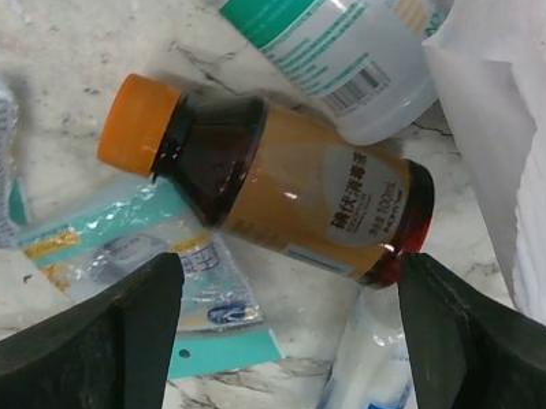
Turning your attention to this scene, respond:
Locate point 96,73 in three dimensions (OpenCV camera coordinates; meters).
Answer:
(-0.057, -0.043, 0.179)

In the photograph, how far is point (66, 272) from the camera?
0.642ft

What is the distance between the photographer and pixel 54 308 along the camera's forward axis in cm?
22.6

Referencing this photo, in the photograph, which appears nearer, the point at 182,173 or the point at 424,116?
the point at 182,173

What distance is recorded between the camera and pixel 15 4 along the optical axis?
0.169 m

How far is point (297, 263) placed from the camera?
0.707 ft

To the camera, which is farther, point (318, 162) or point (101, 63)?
point (101, 63)

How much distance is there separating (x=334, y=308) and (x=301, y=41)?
0.422 ft

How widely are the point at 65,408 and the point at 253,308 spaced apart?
13.1cm

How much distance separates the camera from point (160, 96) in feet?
0.509

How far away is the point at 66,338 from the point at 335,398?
0.509 ft

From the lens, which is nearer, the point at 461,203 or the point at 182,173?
the point at 182,173

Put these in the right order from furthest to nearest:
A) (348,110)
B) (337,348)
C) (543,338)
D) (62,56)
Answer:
(337,348) → (62,56) → (348,110) → (543,338)

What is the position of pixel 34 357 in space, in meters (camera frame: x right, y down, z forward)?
(-0.034, 0.022, 0.081)

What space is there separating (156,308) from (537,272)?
0.090 meters

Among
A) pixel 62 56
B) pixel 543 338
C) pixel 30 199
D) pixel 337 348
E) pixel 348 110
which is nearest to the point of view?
pixel 543 338

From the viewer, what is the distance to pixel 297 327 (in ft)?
0.761

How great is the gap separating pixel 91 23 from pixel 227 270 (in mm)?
95

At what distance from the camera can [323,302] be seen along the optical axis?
225mm

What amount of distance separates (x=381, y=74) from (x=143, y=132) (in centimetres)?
6.7

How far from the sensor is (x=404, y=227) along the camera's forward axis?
16.0cm

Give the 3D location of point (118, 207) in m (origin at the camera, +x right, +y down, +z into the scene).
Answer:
(-0.052, 0.001, 0.186)

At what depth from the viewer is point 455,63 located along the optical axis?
0.115m
